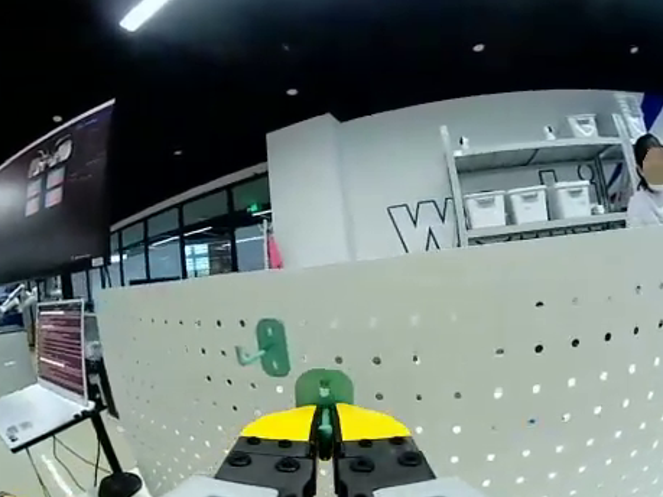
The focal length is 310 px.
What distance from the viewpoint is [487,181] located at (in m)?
2.36

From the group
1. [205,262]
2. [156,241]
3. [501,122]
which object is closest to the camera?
[501,122]

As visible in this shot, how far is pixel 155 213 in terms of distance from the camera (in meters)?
4.45

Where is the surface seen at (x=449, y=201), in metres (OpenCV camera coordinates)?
(1.032, -0.415, 2.508)

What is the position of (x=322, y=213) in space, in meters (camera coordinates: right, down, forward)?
(-0.075, -0.315, 2.713)

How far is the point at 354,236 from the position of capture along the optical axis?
2810 mm

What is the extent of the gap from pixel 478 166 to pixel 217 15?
2.19 m

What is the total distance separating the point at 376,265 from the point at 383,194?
263.9 cm

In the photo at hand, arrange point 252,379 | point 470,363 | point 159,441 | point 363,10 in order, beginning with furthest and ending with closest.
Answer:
point 363,10 > point 159,441 > point 252,379 > point 470,363

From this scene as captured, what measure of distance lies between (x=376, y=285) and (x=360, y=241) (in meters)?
2.62

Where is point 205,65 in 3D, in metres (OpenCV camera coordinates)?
(-0.958, -1.443, 1.930)

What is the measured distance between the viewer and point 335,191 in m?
2.68

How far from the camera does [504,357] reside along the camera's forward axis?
0.499 feet

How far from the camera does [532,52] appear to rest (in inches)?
68.98

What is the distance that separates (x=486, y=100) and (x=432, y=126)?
609 mm

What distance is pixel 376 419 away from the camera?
9.1cm

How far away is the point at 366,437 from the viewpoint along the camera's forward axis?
0.08 metres

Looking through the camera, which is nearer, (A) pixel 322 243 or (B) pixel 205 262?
(A) pixel 322 243

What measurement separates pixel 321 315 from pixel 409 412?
0.09 m

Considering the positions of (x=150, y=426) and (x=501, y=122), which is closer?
(x=150, y=426)

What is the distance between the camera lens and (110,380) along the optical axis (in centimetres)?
32.5

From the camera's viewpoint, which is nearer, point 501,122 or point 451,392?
point 451,392

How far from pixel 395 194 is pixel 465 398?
2650 millimetres
